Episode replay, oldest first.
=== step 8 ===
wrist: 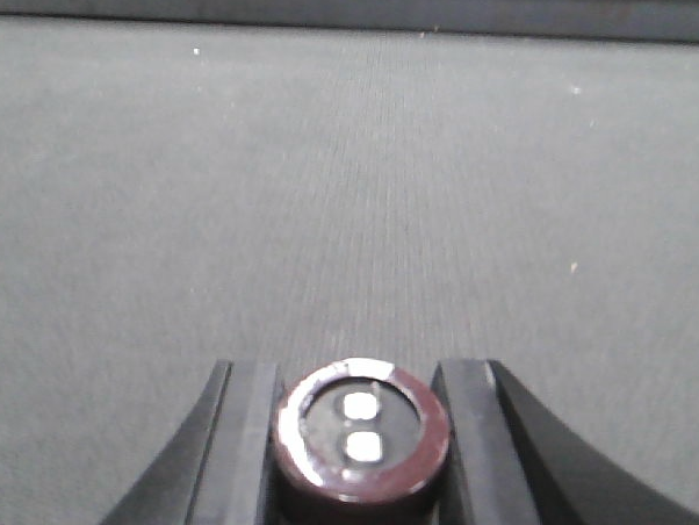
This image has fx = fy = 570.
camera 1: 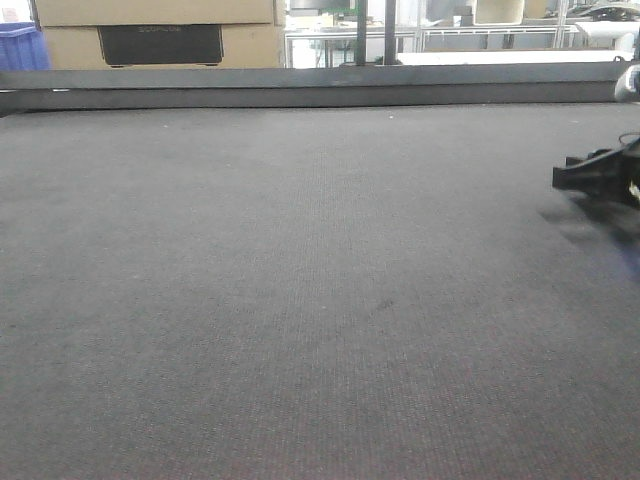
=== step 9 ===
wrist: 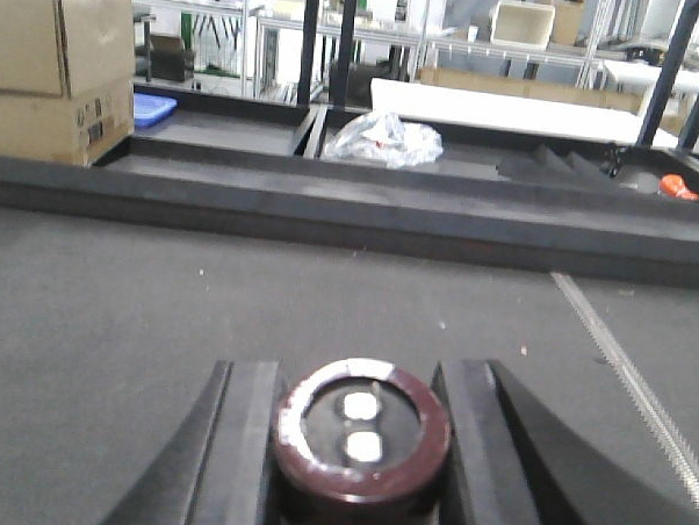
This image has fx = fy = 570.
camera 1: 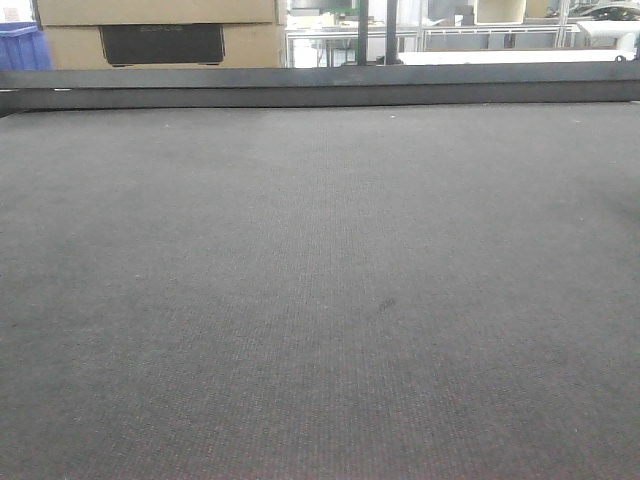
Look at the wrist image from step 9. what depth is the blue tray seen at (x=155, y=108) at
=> Roughly 1592 millimetres.
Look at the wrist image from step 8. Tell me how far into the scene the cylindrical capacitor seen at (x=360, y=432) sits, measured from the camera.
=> Roughly 91 millimetres.
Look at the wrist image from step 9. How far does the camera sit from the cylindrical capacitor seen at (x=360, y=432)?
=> Roughly 90 millimetres.
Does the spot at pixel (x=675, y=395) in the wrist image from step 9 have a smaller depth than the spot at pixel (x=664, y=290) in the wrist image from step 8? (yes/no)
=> No.
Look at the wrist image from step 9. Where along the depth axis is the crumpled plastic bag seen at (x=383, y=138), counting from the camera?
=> Roughly 1461 millimetres.
